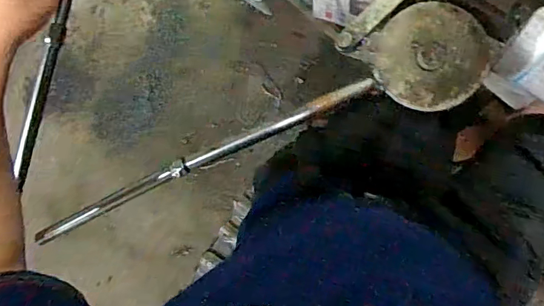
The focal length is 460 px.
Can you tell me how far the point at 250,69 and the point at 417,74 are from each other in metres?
0.982

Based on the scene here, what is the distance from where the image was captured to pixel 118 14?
138.8cm

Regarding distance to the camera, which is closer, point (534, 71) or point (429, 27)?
point (429, 27)

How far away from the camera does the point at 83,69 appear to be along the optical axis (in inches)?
49.57

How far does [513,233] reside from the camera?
0.584 meters

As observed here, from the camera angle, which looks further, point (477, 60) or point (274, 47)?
point (274, 47)

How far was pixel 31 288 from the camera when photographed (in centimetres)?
32.4

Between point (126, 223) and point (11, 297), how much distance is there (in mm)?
1014

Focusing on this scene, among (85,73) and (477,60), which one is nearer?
(477,60)

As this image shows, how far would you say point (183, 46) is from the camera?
1330 mm

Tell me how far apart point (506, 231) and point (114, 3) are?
122.2 centimetres

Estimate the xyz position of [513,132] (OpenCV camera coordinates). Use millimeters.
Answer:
(351, -31, 685)

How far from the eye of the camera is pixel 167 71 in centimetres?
133.4

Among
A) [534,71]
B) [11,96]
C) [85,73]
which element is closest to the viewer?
[11,96]

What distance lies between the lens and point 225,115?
1419mm

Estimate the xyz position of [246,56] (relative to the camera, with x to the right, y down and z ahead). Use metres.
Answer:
(-0.076, -0.292, 1.377)

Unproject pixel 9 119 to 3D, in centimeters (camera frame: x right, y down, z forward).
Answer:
(-24.6, -3.1, 42.3)

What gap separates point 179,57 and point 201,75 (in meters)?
0.085

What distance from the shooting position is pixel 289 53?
1.370m

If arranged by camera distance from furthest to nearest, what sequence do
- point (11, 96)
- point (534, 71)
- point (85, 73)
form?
point (85, 73)
point (534, 71)
point (11, 96)

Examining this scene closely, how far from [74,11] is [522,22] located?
120.4 cm

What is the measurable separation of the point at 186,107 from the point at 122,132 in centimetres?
20.3

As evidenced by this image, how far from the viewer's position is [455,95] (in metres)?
0.428
